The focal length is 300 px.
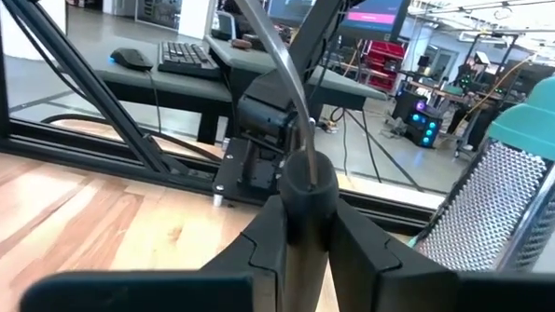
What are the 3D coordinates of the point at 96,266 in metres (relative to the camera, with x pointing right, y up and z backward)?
(-0.166, -0.102, -0.276)

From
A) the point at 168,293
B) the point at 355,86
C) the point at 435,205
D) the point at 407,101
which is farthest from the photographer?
the point at 407,101

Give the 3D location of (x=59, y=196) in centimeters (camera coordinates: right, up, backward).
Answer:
(-25.4, -4.7, -35.2)

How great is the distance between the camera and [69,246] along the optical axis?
290mm

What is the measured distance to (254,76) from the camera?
730mm

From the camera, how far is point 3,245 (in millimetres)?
273

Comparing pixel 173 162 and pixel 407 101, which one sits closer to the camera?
pixel 173 162

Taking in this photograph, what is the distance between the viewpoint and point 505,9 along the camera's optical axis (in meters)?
4.14

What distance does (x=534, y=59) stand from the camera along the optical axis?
396.7 centimetres

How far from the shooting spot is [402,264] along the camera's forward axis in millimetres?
60

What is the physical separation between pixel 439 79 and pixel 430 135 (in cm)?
95.6

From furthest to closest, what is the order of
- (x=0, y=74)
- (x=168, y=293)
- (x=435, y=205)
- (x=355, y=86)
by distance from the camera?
(x=355, y=86)
(x=435, y=205)
(x=0, y=74)
(x=168, y=293)

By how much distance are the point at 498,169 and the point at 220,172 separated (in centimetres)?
33.3

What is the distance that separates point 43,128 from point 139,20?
16.907ft

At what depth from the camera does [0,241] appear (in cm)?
27.6

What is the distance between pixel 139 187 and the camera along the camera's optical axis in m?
0.41

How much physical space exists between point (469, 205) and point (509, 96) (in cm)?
454.1

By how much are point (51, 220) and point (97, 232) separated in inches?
1.94

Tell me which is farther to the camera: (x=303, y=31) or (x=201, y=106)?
(x=201, y=106)

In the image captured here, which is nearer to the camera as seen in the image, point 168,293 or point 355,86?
point 168,293

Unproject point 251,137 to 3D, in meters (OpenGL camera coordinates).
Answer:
(-0.035, 0.025, -0.408)

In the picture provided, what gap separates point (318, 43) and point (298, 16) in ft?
2.00

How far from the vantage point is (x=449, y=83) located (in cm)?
444.8
